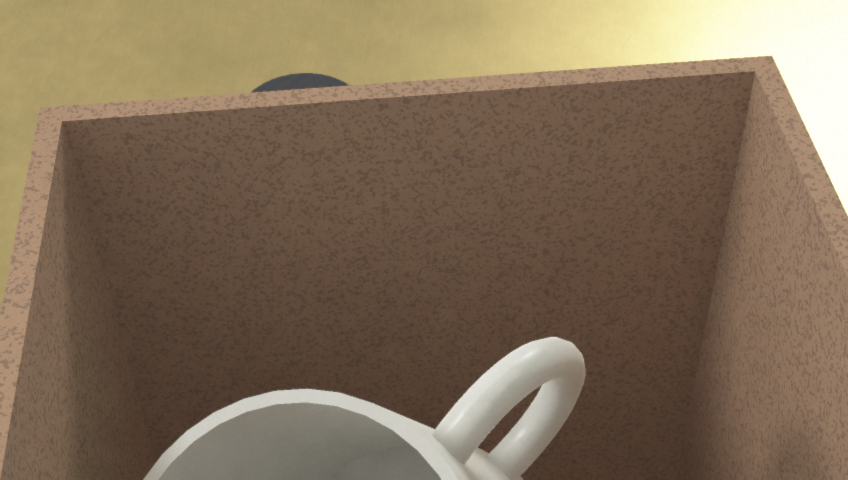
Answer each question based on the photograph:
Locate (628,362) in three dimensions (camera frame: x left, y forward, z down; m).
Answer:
(-0.068, 0.437, 0.041)

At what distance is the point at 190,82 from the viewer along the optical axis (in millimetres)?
718

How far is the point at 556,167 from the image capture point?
37.3 cm

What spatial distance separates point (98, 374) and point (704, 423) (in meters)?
0.201

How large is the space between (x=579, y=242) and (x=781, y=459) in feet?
0.284

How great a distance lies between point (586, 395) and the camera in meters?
0.447

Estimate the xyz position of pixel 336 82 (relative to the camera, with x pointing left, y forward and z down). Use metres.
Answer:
(0.033, 0.496, -0.060)

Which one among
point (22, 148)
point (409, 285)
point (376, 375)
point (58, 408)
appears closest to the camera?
point (58, 408)

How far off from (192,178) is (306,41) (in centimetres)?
39.2

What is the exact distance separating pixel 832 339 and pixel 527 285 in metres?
0.115

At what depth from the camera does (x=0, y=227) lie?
0.638m

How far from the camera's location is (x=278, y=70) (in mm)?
725

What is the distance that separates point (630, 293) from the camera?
1.356ft

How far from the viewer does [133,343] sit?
40.9cm

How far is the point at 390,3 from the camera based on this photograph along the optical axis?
769 mm

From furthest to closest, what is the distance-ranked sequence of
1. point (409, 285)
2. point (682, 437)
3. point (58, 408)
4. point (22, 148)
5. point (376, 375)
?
point (22, 148)
point (682, 437)
point (376, 375)
point (409, 285)
point (58, 408)

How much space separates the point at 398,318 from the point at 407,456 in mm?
53

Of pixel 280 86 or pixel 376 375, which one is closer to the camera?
pixel 376 375

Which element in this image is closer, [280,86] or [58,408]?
[58,408]

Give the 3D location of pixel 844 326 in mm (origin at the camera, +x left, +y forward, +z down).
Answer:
(-98, 304, 20)

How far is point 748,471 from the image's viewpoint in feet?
1.285

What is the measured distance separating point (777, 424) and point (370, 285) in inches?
4.97

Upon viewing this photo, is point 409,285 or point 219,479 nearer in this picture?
point 219,479
